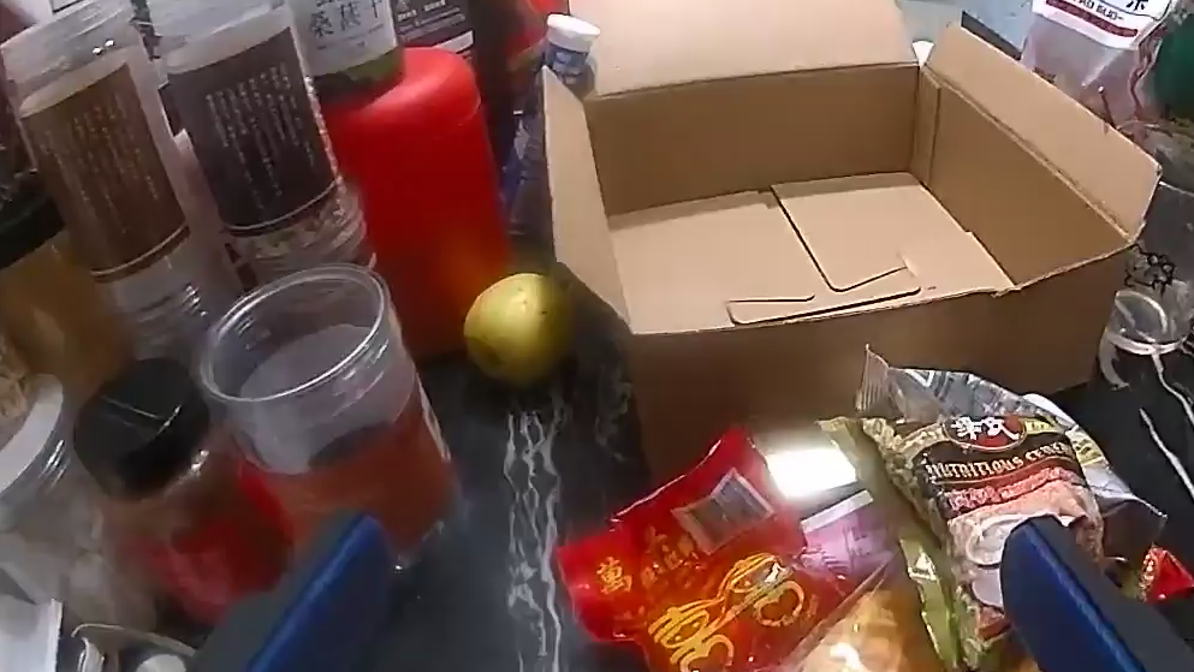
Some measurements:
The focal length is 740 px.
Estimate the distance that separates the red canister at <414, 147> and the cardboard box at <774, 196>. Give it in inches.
10.3 in

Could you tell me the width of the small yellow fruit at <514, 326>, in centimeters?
5.3 cm

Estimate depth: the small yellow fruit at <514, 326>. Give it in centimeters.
34.7 cm

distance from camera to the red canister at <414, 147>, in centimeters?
32.2 cm

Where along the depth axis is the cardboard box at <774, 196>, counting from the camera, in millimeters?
506 mm

